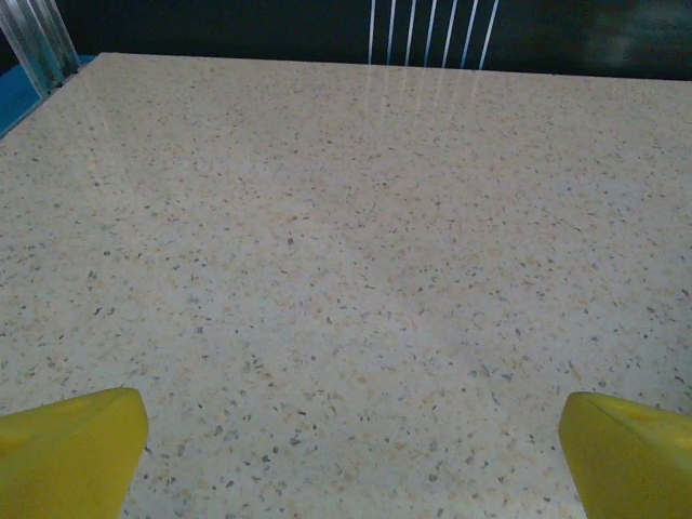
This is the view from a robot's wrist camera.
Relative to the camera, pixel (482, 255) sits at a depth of 23.4 centimetres.
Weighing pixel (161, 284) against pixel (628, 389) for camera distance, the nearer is pixel (628, 389).
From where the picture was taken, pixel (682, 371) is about 18.7 centimetres away.
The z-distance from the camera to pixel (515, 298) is 21.3 centimetres.
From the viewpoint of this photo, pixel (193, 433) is 16.4 centimetres away.
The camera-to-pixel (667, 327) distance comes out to 20.3 centimetres.
